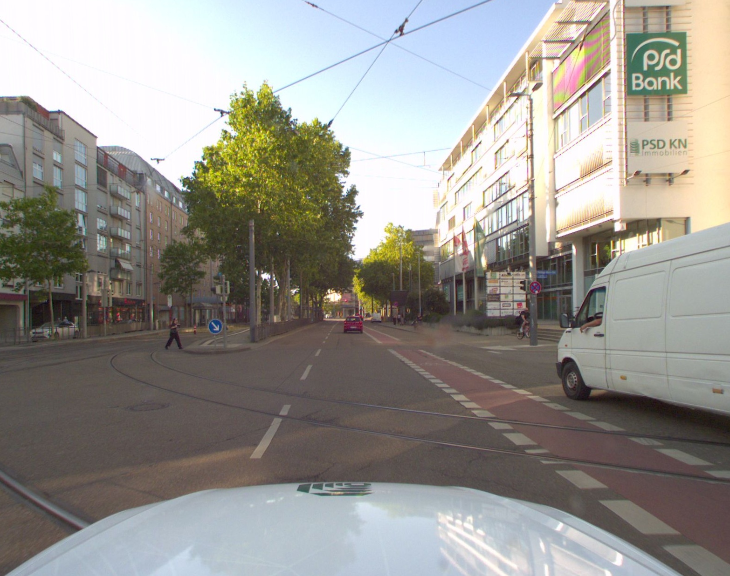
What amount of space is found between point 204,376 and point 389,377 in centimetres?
478

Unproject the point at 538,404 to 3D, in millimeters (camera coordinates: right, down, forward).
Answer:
(2878, 1945, 7784)

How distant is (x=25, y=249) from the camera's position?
1049 inches

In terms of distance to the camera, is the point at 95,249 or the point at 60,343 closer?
the point at 60,343

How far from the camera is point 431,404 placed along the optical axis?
25.2 ft

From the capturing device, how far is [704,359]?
552 centimetres

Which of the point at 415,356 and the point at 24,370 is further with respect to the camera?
the point at 415,356

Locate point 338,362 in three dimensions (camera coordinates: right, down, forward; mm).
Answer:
(-920, 2379, 14511)

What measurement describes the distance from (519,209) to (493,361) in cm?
3396

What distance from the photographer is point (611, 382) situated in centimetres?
726

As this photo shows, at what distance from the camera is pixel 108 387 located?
9.43 m

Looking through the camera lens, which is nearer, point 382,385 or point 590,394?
point 590,394

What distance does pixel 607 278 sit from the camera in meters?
7.61

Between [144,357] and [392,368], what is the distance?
996cm

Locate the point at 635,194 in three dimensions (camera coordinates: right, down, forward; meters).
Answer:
(16.08, -5.48, 29.01)

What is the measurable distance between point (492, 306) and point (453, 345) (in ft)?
30.1

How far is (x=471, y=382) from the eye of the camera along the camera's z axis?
10.2 m

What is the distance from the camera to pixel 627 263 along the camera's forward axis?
715 cm

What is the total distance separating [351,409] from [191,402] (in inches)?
116

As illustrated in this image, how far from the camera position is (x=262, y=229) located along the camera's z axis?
87.3 feet

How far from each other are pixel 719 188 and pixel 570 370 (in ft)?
92.1

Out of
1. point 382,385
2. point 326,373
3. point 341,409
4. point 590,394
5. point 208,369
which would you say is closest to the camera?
point 341,409

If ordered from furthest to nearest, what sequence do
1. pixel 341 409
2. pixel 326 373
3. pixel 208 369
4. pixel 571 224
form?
pixel 571 224
pixel 208 369
pixel 326 373
pixel 341 409
